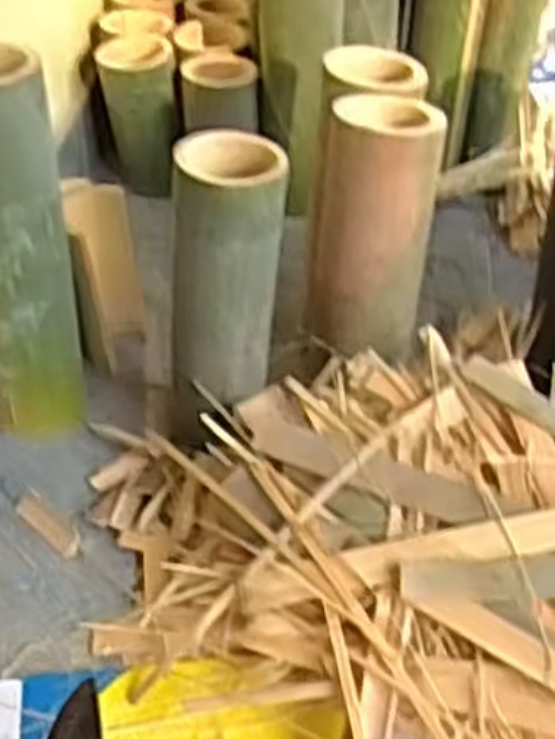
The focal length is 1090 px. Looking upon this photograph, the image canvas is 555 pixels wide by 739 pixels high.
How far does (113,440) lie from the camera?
995 millimetres

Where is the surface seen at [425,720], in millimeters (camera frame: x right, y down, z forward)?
(101, 239, 720)

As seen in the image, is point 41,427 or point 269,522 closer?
point 269,522

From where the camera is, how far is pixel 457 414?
87.3 centimetres

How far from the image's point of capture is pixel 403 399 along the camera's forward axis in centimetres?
89.9

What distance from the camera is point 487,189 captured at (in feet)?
4.420

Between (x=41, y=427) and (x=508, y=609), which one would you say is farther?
(x=41, y=427)

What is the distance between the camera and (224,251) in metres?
0.852

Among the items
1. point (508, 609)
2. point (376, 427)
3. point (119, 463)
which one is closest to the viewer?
point (508, 609)

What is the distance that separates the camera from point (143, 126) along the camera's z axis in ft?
4.330

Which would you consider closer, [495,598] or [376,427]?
[495,598]

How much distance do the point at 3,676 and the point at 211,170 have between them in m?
0.406

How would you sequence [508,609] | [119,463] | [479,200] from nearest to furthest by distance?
[508,609]
[119,463]
[479,200]

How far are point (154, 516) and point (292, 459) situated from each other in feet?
0.460

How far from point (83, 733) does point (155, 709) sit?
377 mm

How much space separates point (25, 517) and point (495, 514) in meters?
0.397

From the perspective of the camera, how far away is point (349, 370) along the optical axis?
36.59 inches

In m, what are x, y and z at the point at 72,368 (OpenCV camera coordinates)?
(-0.185, 0.000, 0.989)

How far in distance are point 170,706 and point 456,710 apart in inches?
8.06

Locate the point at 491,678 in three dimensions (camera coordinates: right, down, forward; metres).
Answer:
(0.147, 0.212, 0.728)

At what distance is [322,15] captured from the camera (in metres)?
1.190

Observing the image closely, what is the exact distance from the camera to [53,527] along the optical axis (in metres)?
0.912

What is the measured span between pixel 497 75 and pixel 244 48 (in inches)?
11.69
